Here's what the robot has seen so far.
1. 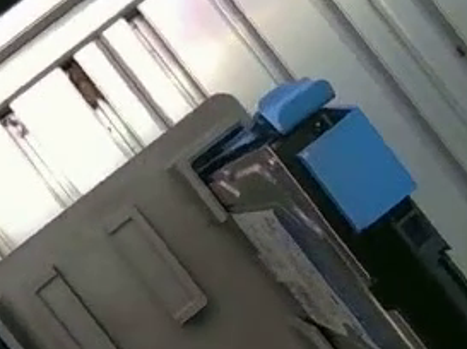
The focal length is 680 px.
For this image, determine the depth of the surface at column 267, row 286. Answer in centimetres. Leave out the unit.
32.7
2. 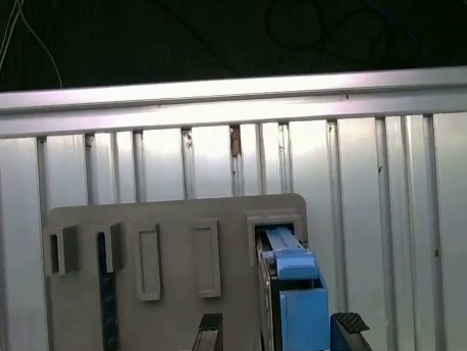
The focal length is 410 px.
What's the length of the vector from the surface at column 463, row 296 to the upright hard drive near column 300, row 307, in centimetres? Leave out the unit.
22.5
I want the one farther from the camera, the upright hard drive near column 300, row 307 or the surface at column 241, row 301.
surface at column 241, row 301
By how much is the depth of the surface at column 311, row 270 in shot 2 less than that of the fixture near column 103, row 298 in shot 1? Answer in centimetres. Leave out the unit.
14.9
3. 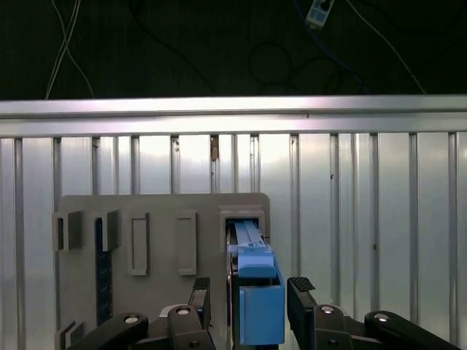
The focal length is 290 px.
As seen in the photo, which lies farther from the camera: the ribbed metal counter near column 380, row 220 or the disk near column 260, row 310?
ribbed metal counter
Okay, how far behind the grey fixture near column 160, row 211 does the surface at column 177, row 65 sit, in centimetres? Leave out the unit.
83.1
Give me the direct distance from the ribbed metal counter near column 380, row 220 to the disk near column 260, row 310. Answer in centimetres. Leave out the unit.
20.9
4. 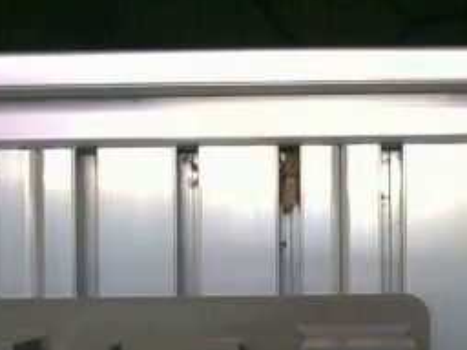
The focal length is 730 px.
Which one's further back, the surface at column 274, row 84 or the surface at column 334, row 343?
surface at column 274, row 84
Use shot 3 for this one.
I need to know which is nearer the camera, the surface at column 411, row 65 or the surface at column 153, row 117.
surface at column 153, row 117
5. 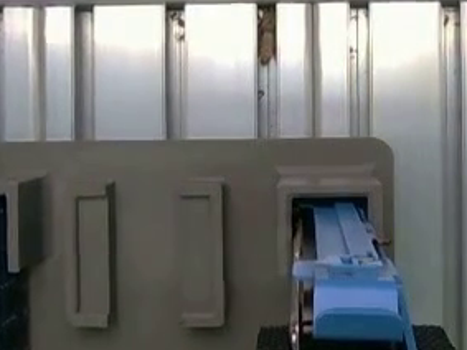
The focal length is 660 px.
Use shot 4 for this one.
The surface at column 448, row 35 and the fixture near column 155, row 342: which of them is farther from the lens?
surface at column 448, row 35
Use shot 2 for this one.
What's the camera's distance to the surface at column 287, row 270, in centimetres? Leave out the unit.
16.6
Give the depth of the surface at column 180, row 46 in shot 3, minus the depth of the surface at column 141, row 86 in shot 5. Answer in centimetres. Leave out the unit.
82.2
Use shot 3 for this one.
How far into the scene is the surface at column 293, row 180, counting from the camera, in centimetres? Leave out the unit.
29.1
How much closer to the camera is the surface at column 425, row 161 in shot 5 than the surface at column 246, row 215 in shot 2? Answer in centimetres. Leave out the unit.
4.4
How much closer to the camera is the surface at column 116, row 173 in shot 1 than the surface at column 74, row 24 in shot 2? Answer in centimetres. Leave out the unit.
86.0
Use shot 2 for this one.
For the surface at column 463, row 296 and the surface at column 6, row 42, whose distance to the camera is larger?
surface at column 6, row 42
